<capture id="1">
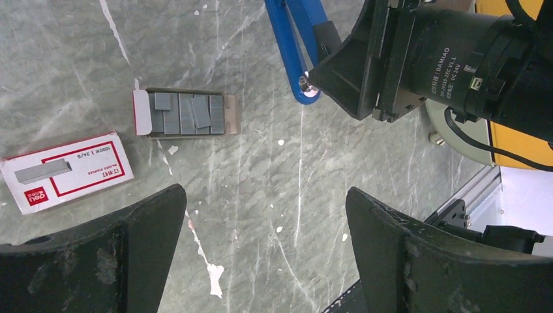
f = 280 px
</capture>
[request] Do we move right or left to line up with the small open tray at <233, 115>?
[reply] left
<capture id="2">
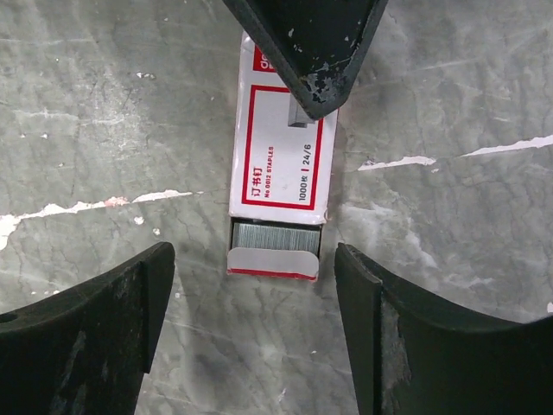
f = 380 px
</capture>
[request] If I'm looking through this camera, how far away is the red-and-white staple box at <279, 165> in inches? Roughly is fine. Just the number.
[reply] 5
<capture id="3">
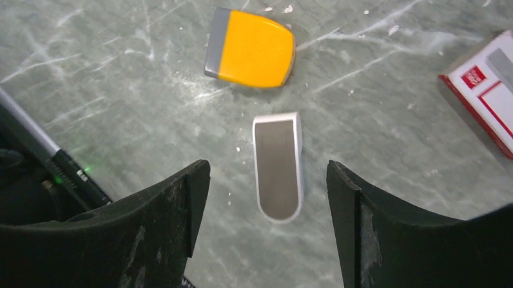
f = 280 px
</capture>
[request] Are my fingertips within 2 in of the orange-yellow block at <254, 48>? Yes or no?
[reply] No
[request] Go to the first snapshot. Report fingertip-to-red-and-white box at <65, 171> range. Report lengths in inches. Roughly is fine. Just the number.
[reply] 6
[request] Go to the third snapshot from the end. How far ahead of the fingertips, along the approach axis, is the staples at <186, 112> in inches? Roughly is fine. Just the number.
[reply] 4
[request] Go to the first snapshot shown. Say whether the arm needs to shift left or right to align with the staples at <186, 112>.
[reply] left
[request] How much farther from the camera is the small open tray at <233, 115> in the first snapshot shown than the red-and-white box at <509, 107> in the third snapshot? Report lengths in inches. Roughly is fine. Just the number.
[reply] 4
